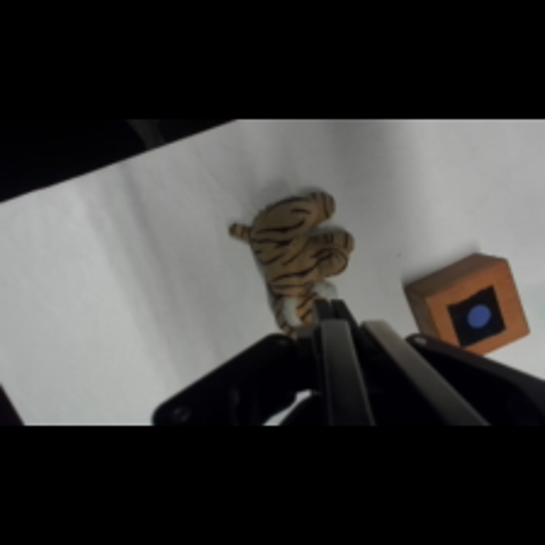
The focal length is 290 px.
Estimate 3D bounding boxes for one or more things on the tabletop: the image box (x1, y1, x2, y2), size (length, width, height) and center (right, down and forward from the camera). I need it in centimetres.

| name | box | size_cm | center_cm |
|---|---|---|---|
| tiger plush toy | [231, 192, 355, 336] | [10.8, 10.1, 6.4] | [3.0, -1.5, 27.4] |

